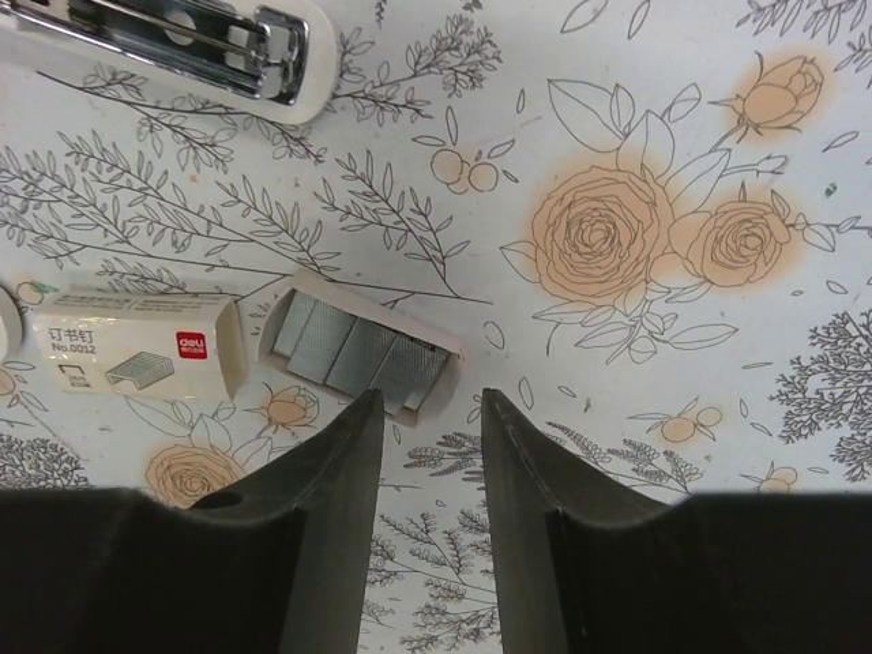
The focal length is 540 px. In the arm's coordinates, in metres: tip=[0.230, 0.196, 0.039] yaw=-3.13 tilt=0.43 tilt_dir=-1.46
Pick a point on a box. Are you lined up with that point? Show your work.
Box: pixel (146, 346)
Where the gripper would land: (436, 360)
Error right in the picture ≈ -0.084 m
Error up in the picture ≈ 0.011 m
Picture right, in the arm's axes = (cos(yaw), sin(yaw)) = (cos(-3.13), sin(-3.13)) = (-1.000, -0.012)
Picture up, in the arm's axes = (-sin(yaw), cos(yaw)) = (0.012, -1.000)
Move = error right × picture right + error up × picture up = -0.084 × (-1.000, -0.012) + 0.011 × (0.012, -1.000) = (0.084, -0.010) m
Goal = tip + move = (0.230, 0.196) + (0.084, -0.010) = (0.314, 0.186) m
Length of the move = √(0.084² + (-0.010)²) = 0.085 m
Lined up (within 0.02 m)? 0.085 ≥ 0.02, so no
